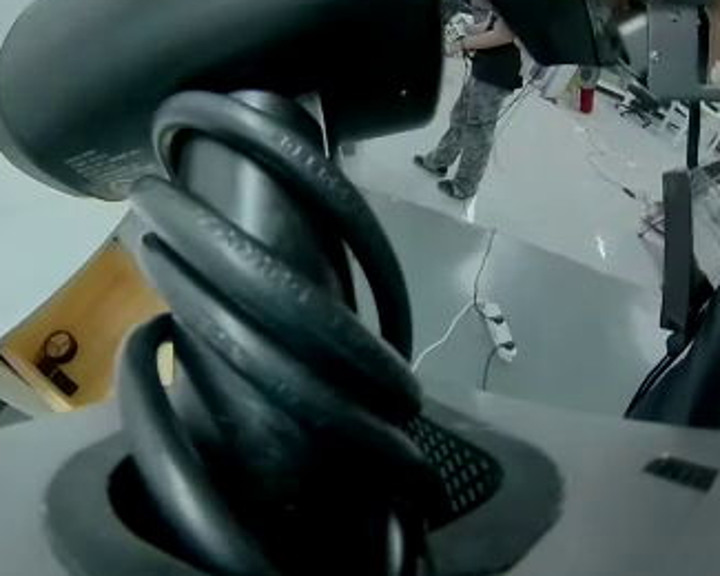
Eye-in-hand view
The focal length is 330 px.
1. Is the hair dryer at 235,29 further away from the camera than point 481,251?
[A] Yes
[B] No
[B] No
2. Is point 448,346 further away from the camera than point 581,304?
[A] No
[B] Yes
[A] No
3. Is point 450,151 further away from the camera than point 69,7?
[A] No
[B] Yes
[B] Yes
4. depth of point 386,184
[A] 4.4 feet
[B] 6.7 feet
[B] 6.7 feet
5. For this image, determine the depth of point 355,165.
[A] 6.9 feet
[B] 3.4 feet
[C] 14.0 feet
[A] 6.9 feet
